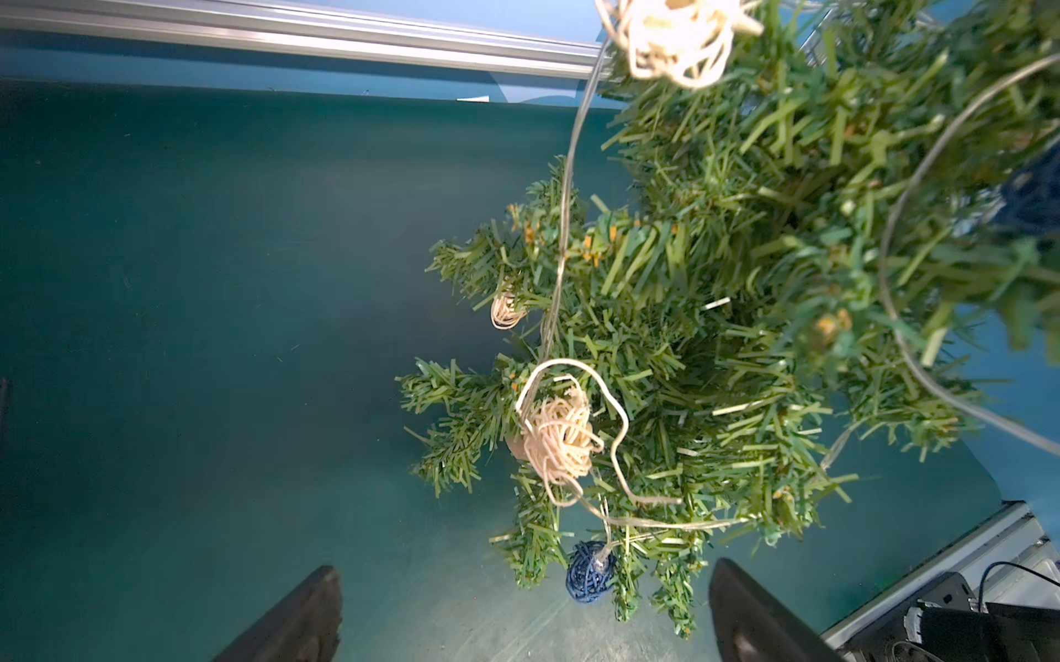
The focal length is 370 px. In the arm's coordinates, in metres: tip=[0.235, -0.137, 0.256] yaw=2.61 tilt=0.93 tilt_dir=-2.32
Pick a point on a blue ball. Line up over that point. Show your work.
Blue ball: pixel (591, 575)
Spot straight below the gripper: (444, 546)
Error right in the picture ~ 0.071 m
Error up in the picture ~ -0.012 m
Picture right, in the arm's axes = (cos(yaw), sin(yaw)) = (cos(2.61), sin(2.61)) = (-0.862, 0.507)
Picture up, in the arm's axes = (-sin(yaw), cos(yaw)) = (-0.507, -0.862)
Move = error right * picture right + error up * picture up = 0.071 * (-0.862, 0.507) + (-0.012) * (-0.507, -0.862) = (-0.055, 0.046) m
New position = tip + move = (0.235, -0.137) + (-0.055, 0.046) = (0.180, -0.091) m
Length of the move = sqrt((-0.055)**2 + 0.046**2) = 0.072 m
Lined up already (within 0.02 m)? 0.072 >= 0.02, so no
